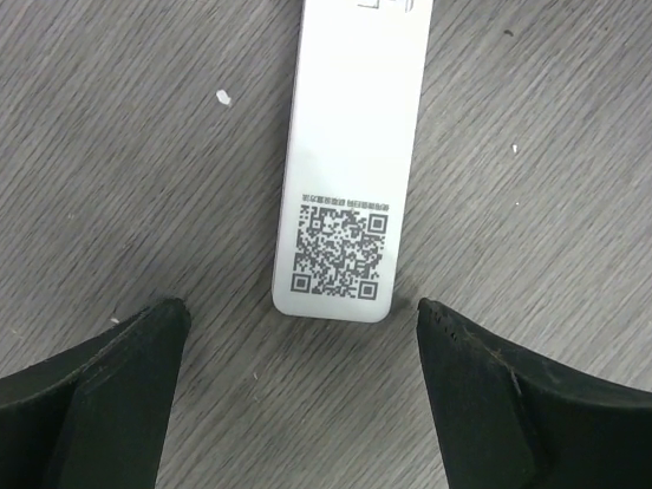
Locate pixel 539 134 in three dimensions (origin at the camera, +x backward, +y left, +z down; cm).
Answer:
(-15.7, -7.1, -3.7)

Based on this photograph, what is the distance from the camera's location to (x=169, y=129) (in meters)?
0.145

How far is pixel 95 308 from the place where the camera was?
0.148 meters

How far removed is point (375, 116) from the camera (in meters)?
0.131

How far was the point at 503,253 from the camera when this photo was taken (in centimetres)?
16.1

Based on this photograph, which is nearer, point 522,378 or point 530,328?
point 522,378

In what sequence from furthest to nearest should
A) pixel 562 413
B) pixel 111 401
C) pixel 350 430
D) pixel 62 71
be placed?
pixel 350 430, pixel 62 71, pixel 111 401, pixel 562 413

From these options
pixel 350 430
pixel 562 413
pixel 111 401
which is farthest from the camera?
pixel 350 430

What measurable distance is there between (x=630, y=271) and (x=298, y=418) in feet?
0.421

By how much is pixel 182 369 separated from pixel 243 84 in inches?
3.75

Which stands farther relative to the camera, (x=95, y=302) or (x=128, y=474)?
(x=95, y=302)

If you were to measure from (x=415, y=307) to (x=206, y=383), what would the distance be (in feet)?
0.248

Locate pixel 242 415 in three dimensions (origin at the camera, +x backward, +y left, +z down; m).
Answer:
(-0.157, 0.029, 0.059)

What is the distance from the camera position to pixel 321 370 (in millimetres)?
159

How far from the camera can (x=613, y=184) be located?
0.162 meters

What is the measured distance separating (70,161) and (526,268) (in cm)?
15.5

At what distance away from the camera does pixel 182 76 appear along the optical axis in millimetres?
144

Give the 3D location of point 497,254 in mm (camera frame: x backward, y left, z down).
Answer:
(-161, -59, 4)

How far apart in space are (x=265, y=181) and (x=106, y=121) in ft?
0.172

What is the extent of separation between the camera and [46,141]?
141 millimetres

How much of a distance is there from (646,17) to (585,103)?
34 mm

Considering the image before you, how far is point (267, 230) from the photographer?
15.2 cm

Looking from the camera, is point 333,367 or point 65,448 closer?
point 65,448
